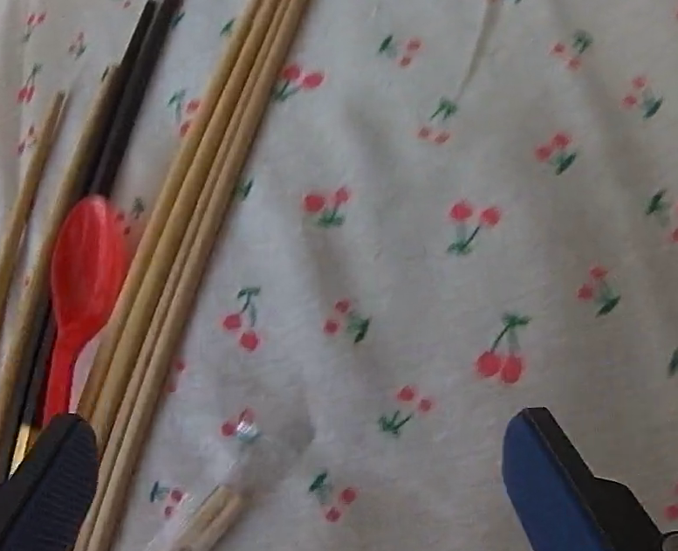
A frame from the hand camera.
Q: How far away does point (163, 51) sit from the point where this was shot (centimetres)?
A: I'd estimate 22.1cm.
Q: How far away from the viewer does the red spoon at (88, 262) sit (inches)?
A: It's 7.7in away.
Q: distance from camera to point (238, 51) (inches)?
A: Depth: 8.1in.
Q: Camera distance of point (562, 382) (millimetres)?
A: It's 151mm away.
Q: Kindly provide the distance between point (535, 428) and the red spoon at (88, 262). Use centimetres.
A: Close to 14.9cm.
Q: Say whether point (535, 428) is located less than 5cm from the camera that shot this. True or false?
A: False.
